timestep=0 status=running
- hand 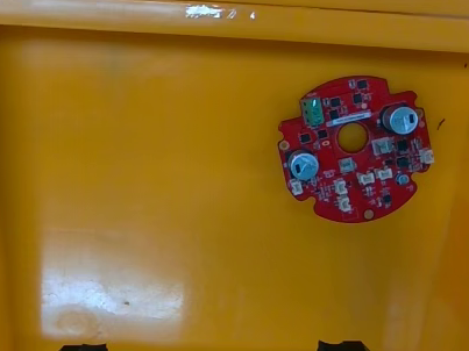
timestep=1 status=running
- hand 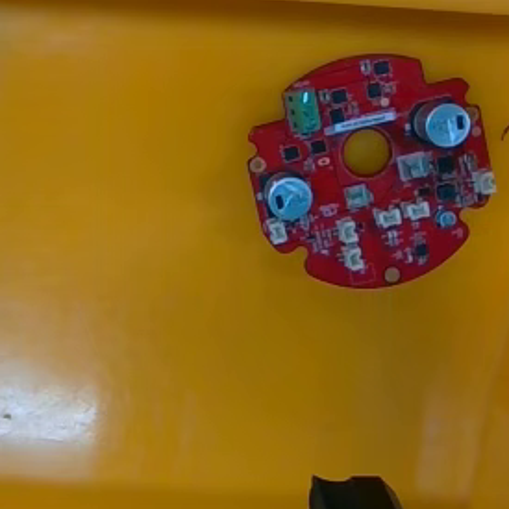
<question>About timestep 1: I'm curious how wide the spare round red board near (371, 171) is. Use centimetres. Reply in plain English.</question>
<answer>Approximately 9.1 centimeters.</answer>
